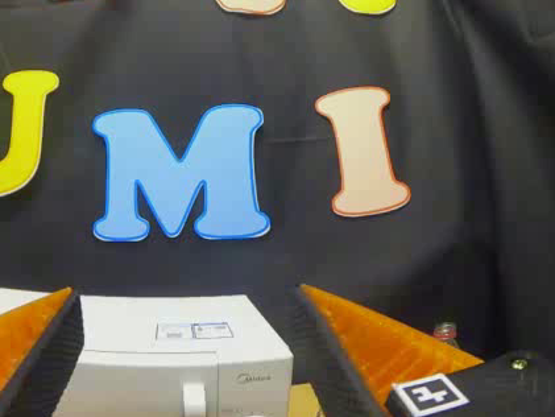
### Pixel 301,407 or pixel 496,235, farther from camera? Use a full sentence.
Checking pixel 301,407 against pixel 496,235, the farther from the camera turns out to be pixel 496,235.

### Estimate the true distance between pixel 34,64 and pixel 373,280. In centimeters, please. Use a full sentence.
Measured in 3D, the distance from pixel 34,64 to pixel 373,280 is 87.4 cm.

### If I'm looking through this camera, how far away is pixel 34,64, in centimeters? Use a full sentence.
In camera coordinates, pixel 34,64 has a depth of 77.9 cm.

### Give an estimate of the distance between pixel 54,170 and pixel 120,19. In centimeters, please. Use a full sentence.
The distance of pixel 54,170 from pixel 120,19 is about 42.2 cm.

### From the camera, how far is pixel 227,140, in centimeters? Use a full sentence.
The picture puts pixel 227,140 at a depth of 84.1 cm.

